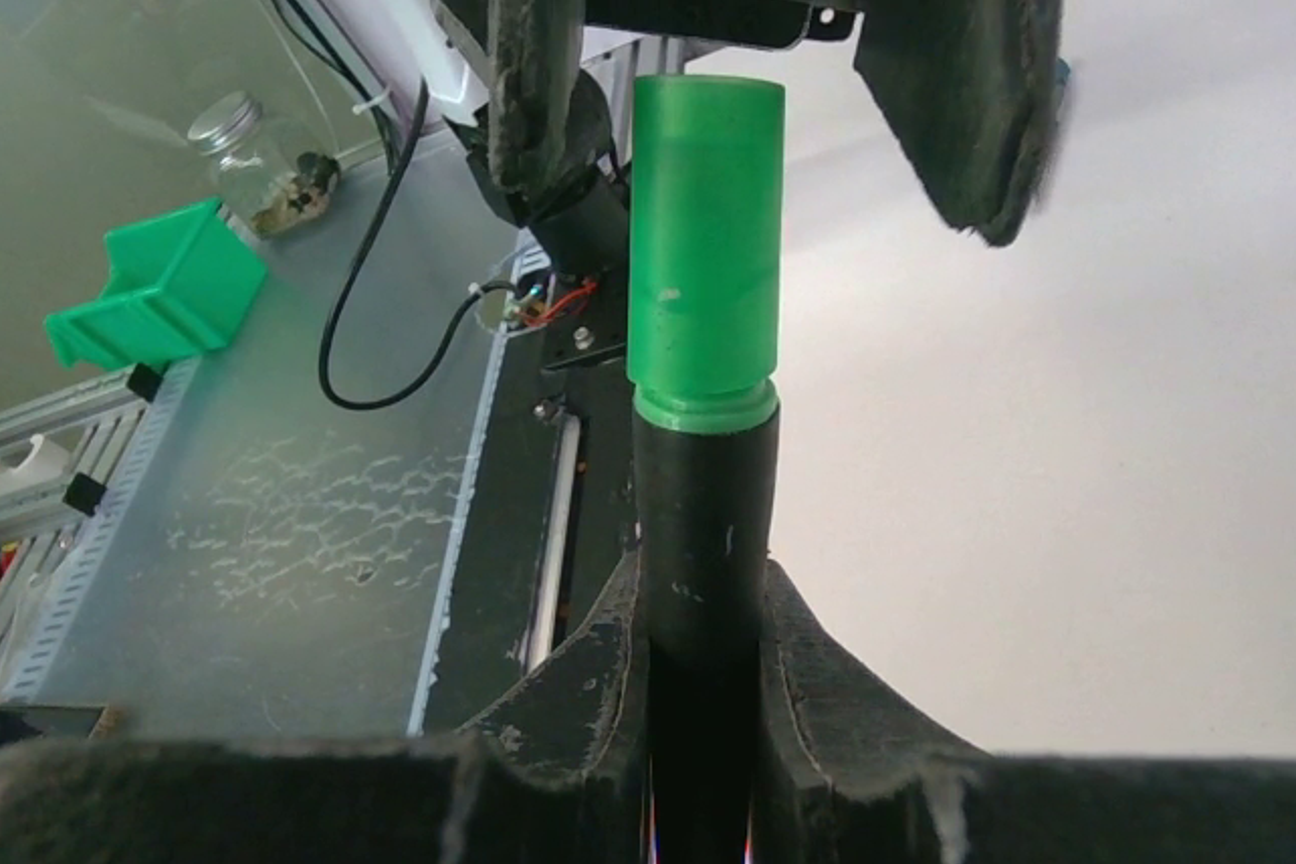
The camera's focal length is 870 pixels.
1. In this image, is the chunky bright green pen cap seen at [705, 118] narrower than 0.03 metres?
Yes
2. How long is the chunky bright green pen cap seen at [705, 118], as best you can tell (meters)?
The length of the chunky bright green pen cap seen at [705, 118] is about 0.034 metres.
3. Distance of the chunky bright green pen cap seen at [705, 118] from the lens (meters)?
By my estimate, the chunky bright green pen cap seen at [705, 118] is 0.080 metres from the camera.
